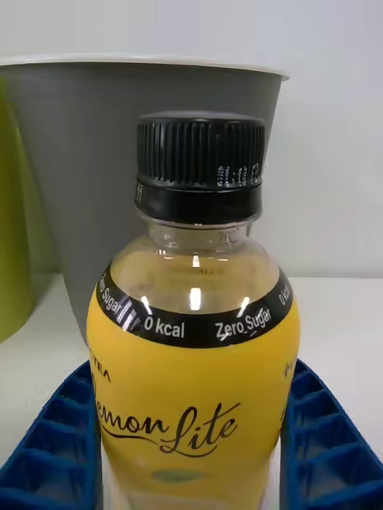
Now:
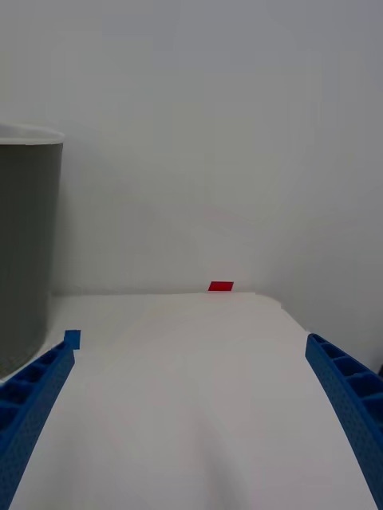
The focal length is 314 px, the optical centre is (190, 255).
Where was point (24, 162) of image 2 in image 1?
[260, 98]
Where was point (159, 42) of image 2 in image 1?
out of view
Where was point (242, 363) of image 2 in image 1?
out of view
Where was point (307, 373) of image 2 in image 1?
out of view
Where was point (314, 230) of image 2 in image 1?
out of view
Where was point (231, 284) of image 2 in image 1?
out of view
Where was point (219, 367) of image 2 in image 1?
out of view
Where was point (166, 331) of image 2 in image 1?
[364, 321]
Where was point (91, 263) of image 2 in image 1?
[263, 239]
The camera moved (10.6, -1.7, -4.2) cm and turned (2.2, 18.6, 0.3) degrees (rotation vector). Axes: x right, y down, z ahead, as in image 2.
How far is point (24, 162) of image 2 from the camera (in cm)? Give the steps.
In image 1: (260, 98)
Lens distortion: small
With the camera's turn undone = (260, 98) rotated by (-2.2, -18.6, -0.3) degrees = (156, 115)
Parallax in x = 156 - 24 = 132 px
Pixels from centre = 156 - 190 = -34 px
Depth = (focal length * move right - pixels from centre * move ahead) / parallax = (314 * 10.6 - (-34) * (-4.2)) / 132 = (3328.4 - 142.8) / 132 = 3185.6 / 132 = 24.1 cm
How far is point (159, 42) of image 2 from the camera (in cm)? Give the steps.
In image 1: out of view, so can't triangulate
Depth: about 35.2 cm
